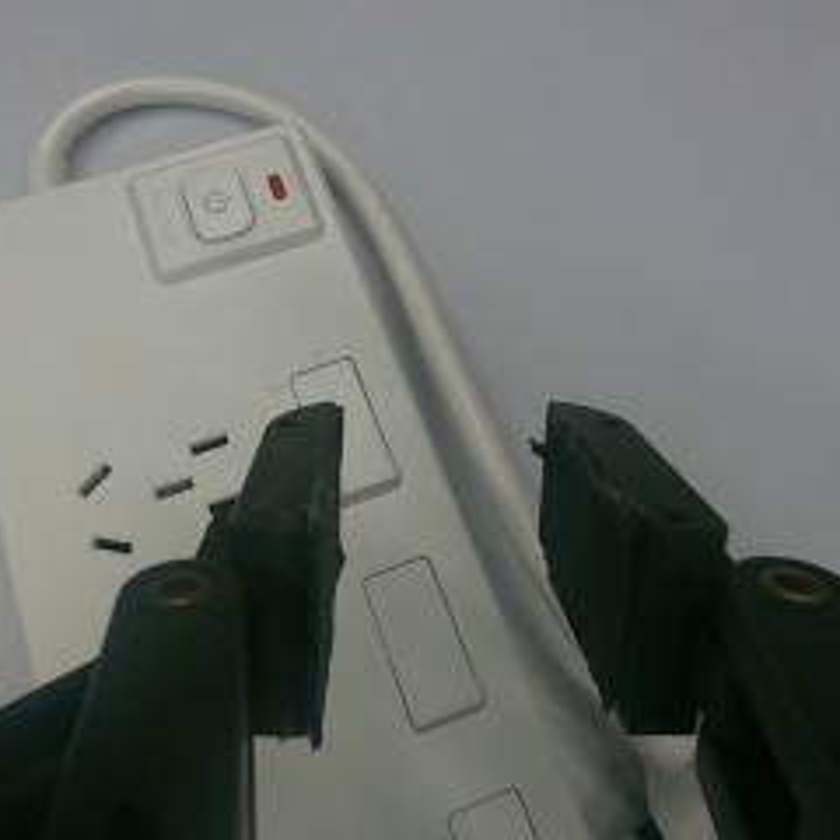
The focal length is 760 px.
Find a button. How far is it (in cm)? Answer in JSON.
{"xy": [215, 197], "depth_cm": 17.0}
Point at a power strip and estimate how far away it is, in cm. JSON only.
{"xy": [169, 316], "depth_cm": 16.3}
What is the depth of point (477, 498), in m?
0.174
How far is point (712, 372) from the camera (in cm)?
18.8
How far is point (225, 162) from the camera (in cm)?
17.4
